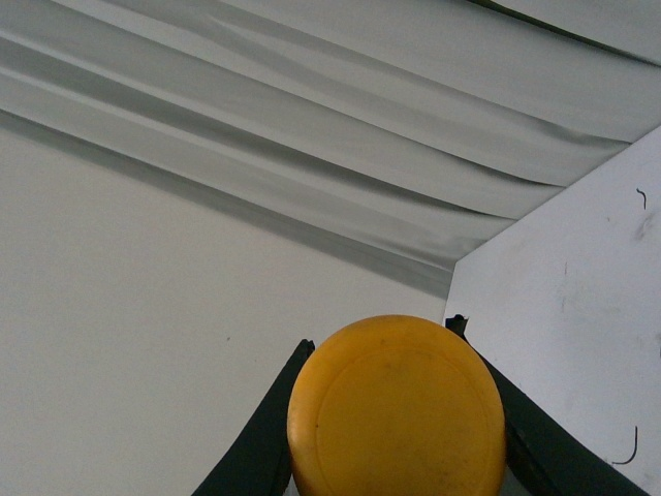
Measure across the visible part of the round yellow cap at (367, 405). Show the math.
Physical size ≈ 3.7 cm
Opposite edges: (288, 405), (501, 405)
Size in the image = 501 - 288 = 213 px
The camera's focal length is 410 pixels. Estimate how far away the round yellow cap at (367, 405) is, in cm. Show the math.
Distance from the camera = focal length * physical size / size in the image = 410 * 3.7 / 213 = 7.1 cm
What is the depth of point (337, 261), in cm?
94.1
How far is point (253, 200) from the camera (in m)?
0.921
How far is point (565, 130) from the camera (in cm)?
50.1
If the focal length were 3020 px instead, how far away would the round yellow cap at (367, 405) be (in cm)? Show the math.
Distance from the camera = focal length * physical size / size in the image = 3020 * 3.7 / 213 = 52.5 cm
